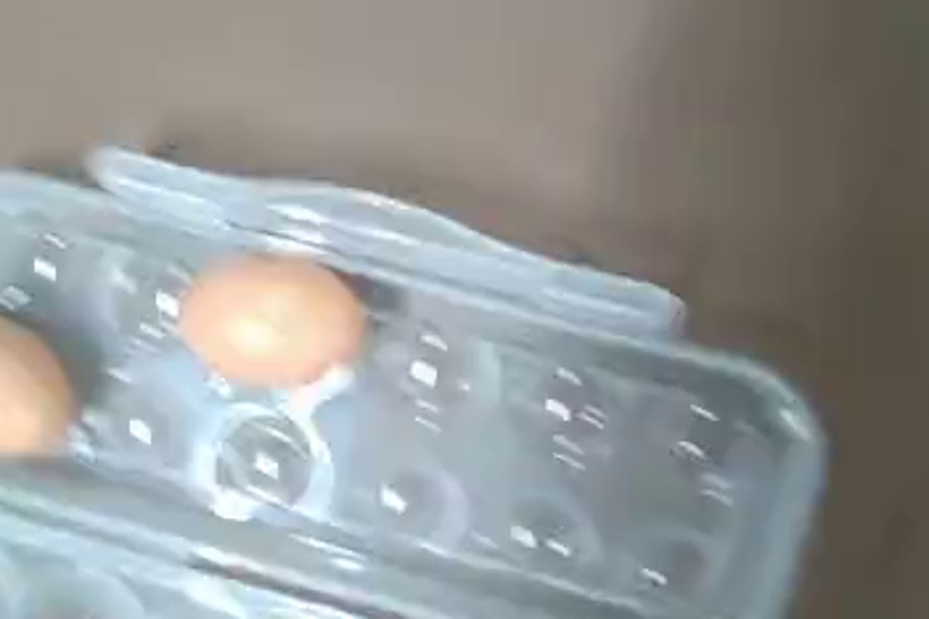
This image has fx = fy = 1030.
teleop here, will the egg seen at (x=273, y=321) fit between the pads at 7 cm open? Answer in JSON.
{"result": true}
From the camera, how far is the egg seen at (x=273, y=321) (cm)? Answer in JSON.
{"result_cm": 31.9}
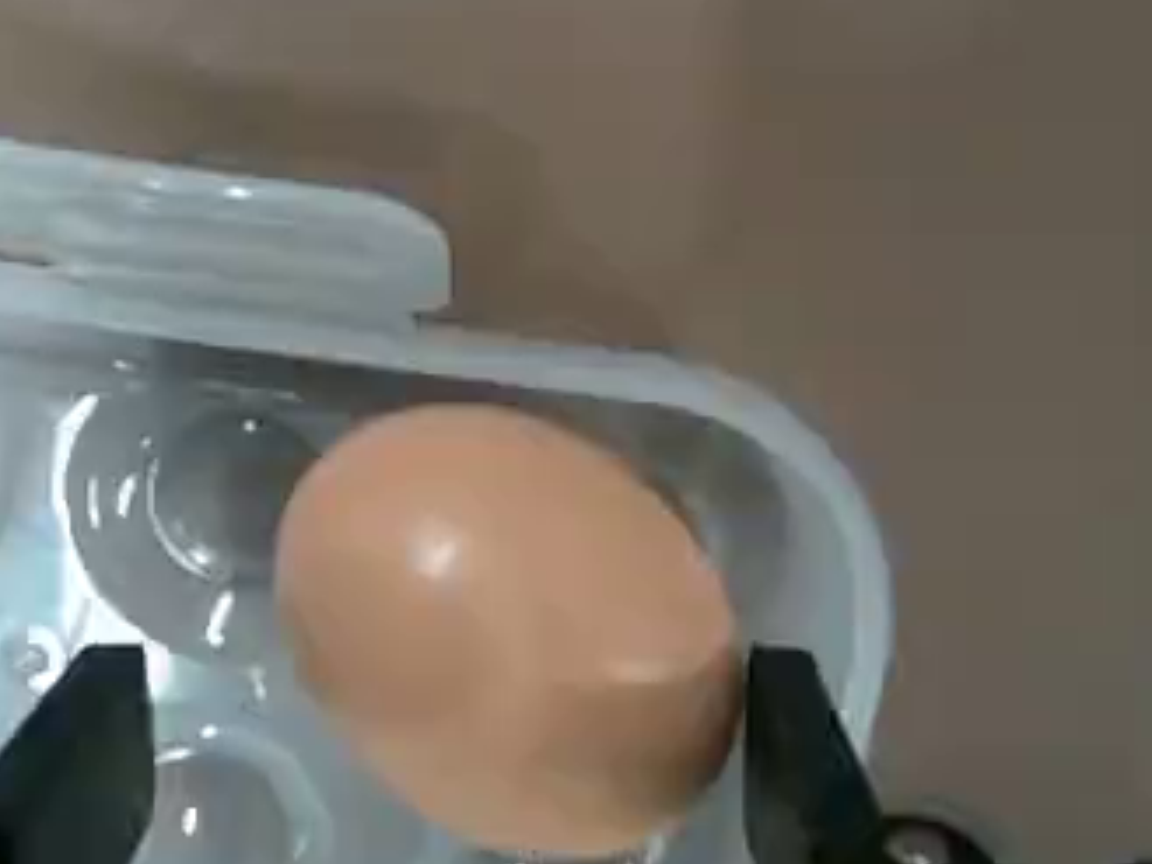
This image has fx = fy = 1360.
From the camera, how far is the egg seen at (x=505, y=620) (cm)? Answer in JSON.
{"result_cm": 13.0}
